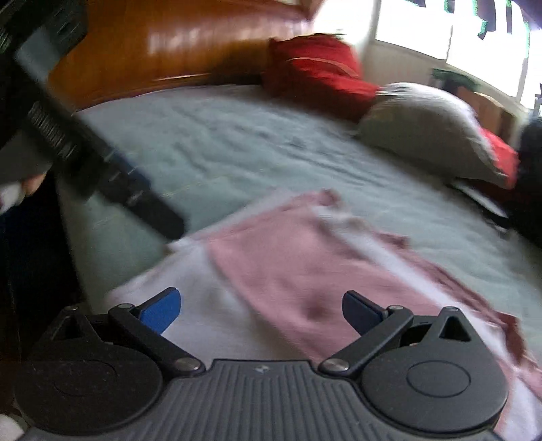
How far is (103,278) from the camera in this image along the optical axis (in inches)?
7.77

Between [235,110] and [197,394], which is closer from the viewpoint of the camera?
[197,394]

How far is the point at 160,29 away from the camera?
2.341 ft

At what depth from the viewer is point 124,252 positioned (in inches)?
8.63

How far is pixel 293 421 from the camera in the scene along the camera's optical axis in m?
0.039

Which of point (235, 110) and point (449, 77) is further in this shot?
point (449, 77)

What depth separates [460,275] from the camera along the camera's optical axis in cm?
24.1

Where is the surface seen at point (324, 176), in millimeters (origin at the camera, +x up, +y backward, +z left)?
(88, -385, -100)

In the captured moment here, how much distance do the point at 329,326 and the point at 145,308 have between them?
0.391 feet

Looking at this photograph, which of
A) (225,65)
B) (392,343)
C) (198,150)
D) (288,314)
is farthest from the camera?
(225,65)

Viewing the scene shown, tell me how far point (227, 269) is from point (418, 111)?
68.8cm

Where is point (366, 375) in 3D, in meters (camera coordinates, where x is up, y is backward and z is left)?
(-0.035, -0.050, -0.025)

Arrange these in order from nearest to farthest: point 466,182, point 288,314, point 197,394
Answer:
1. point 197,394
2. point 288,314
3. point 466,182

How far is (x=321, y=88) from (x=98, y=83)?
2.745 feet

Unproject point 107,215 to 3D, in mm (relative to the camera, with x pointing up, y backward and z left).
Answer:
(20, -255, 180)

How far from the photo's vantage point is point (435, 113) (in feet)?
1.708

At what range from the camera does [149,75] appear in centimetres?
80.8

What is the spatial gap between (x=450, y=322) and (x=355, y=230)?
0.625 feet

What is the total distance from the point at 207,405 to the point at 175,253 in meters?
0.160

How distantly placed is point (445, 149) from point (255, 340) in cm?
64.0

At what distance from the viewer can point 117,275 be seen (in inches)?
7.88

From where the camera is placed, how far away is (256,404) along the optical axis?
44 mm
